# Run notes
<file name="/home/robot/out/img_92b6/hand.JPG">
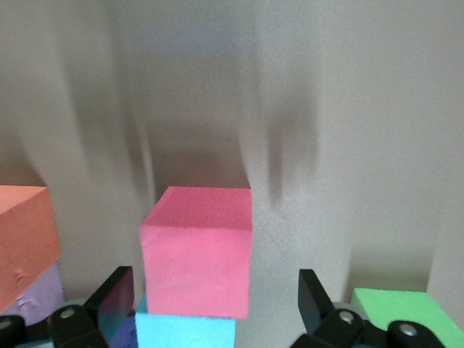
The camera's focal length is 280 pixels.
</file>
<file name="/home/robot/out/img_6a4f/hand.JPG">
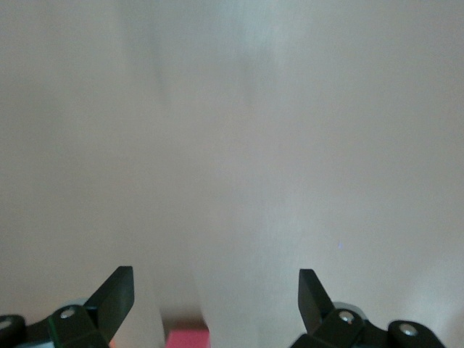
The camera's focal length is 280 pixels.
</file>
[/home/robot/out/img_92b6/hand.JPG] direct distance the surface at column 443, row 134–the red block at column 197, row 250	0.176 m.
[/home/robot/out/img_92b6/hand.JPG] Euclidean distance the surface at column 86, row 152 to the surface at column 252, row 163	0.117 m.
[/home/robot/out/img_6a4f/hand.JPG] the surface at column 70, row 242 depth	0.395 m.
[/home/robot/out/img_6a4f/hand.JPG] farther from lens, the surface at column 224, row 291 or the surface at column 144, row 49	The surface at column 224, row 291.
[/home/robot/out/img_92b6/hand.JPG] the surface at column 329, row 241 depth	0.213 m.
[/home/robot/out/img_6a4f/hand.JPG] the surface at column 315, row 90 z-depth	0.337 m.
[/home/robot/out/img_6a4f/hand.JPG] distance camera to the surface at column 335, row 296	0.395 m.
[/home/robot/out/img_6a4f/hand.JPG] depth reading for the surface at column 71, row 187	0.377 m.
